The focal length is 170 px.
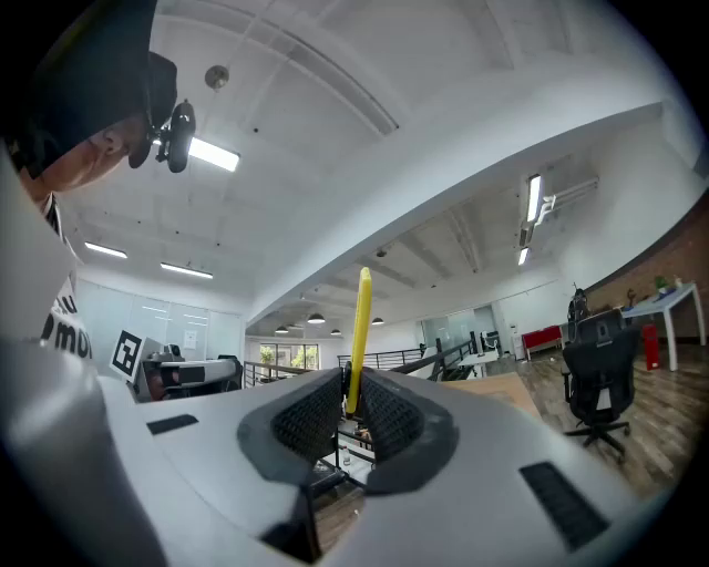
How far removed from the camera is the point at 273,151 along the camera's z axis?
1824 mm

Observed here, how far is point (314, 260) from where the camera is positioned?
2.13 meters

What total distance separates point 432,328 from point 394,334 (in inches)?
73.23

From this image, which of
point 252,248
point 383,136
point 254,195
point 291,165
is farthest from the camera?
point 252,248

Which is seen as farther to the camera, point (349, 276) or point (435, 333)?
point (435, 333)

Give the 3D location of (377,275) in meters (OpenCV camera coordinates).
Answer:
(0.838, -0.376, 5.794)

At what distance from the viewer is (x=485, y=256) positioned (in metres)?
4.62

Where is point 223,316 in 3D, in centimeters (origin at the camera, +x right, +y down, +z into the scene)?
(-366.7, 85.3, 399.5)

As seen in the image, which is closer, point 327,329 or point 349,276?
point 349,276

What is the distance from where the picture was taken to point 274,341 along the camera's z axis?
281.47 inches

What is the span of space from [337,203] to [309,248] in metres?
0.74

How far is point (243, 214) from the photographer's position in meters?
2.81

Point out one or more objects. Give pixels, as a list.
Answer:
- yellow utility knife (359,332)

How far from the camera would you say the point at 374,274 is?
5727 mm

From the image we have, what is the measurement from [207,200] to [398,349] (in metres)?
8.20

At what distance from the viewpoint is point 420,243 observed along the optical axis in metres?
4.12

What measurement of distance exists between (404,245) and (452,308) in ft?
13.20

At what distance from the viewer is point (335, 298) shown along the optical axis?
23.284ft
